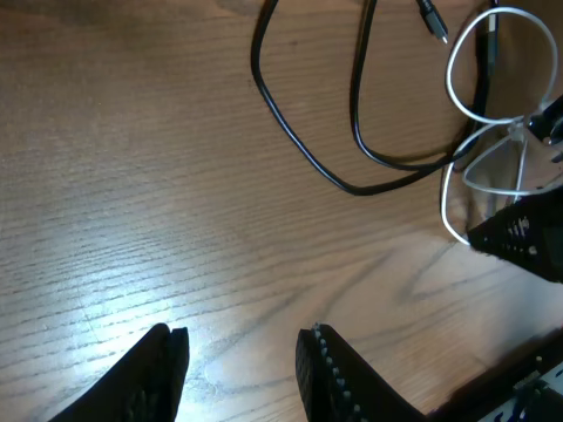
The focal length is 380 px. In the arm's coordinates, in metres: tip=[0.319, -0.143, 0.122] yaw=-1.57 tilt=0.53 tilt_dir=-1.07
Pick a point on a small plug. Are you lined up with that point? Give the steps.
Small plug: at (435, 27)
Going straight down, the gripper lands at: (133, 226)
Error right in the image ≈ 0.213 m
Error up in the image ≈ 0.127 m
Image right, in the arm's axes = (cos(yaw), sin(yaw)) = (cos(-1.57), sin(-1.57)) = (0.001, -1.000)
Image up, in the arm's axes = (-sin(yaw), cos(yaw)) = (1.000, 0.001)
Move = error right · image right + error up · image up = 0.213 · (0.001, -1.000) + 0.127 · (1.000, 0.001) = (0.127, -0.213) m
Goal = tip + move = (0.319, -0.143) + (0.127, -0.213) = (0.446, -0.356) m
Length of the move = √(0.127² + (-0.213)²) = 0.248 m
Lined up (within 0.02 m)? 0.248 ≥ 0.02, so no
